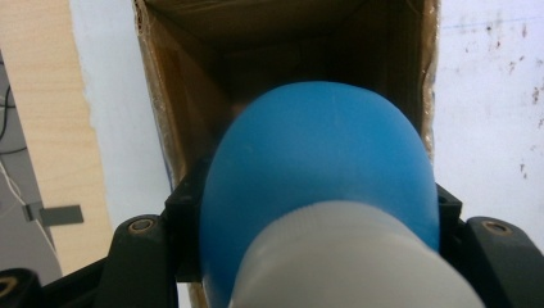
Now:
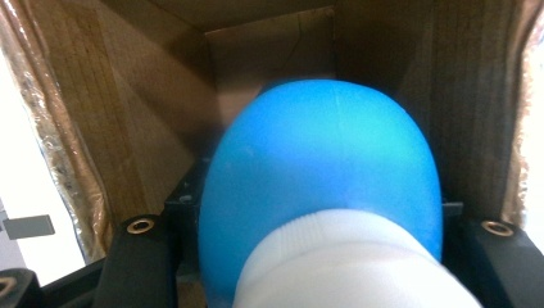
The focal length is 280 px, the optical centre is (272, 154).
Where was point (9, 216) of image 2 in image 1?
[44, 205]
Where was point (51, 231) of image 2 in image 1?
[81, 220]
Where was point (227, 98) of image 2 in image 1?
[240, 105]
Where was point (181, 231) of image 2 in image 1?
on the gripper
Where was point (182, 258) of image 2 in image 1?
on the gripper
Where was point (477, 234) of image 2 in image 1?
on the gripper
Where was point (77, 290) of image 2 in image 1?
on the gripper
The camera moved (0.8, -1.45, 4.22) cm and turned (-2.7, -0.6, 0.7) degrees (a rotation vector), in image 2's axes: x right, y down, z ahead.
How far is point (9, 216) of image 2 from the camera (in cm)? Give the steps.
In image 1: (44, 205)
Lens distortion: small
With the camera's turn undone = (44, 205) rotated by (2.7, 0.6, -0.7) degrees = (51, 194)
Parallax in x = 51 - 9 = 42 px
Pixels from centre = 51 - 272 = -221 px
Depth = (focal length * move right - pixels from centre * move ahead) / parallax = (280 * 0.8 - (-221) * 4.22) / 42 = (224 - (-932.62)) / 42 = 1156.62 / 42 = 27.5 cm
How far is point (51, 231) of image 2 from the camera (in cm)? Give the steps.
In image 1: (81, 220)
Lens distortion: small
With the camera's turn undone = (81, 220) rotated by (2.7, 0.6, -0.7) degrees = (88, 208)
Parallax in x = 88 - 51 = 37 px
Pixels from centre = 88 - 272 = -184 px
Depth = (focal length * move right - pixels from centre * move ahead) / parallax = (280 * 0.8 - (-184) * 4.22) / 37 = (224 - (-776.48)) / 37 = 1000.48 / 37 = 27.0 cm
